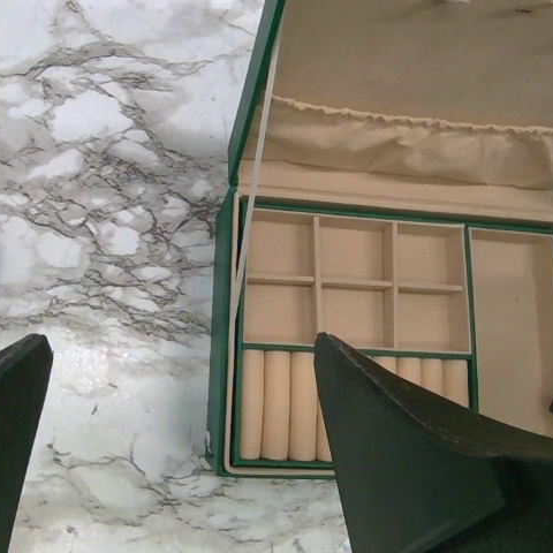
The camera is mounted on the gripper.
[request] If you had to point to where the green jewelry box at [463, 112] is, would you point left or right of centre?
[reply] right
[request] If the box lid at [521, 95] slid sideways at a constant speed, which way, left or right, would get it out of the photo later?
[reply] left
